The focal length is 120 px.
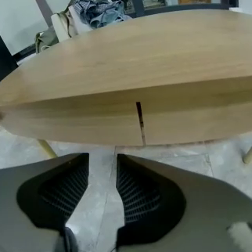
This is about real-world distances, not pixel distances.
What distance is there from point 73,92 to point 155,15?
482mm

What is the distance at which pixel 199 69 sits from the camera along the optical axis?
8.7 centimetres

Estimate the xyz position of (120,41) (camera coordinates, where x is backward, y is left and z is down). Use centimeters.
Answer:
(-17.3, 0.4, -14.6)

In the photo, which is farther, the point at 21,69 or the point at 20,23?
the point at 20,23

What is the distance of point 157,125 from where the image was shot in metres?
0.144

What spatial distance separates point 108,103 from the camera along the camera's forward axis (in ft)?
0.351

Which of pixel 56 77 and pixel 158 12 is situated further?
pixel 158 12

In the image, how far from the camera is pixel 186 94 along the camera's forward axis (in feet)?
0.297

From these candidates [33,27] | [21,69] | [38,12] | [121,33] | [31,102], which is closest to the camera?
[31,102]

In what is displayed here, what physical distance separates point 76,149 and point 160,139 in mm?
523

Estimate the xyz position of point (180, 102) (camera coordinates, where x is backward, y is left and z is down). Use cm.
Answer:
(-11.1, -5.3, -2.1)

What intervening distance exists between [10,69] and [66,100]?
3.403 ft

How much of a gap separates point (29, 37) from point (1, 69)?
0.554m

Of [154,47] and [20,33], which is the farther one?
[20,33]

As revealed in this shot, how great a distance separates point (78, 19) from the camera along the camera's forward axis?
0.481m

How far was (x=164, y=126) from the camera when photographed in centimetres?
14.6

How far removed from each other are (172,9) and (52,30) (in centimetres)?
102.2

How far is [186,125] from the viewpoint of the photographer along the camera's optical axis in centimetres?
14.4

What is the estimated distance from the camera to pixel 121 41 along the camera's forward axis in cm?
17.2

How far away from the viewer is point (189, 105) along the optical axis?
114 mm

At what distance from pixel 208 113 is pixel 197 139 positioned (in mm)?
63

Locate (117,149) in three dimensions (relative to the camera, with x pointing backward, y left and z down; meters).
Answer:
(-0.535, 0.038, 0.107)

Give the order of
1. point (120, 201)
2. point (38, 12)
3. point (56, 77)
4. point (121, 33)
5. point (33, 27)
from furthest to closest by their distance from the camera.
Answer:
point (33, 27) > point (38, 12) > point (120, 201) > point (121, 33) > point (56, 77)
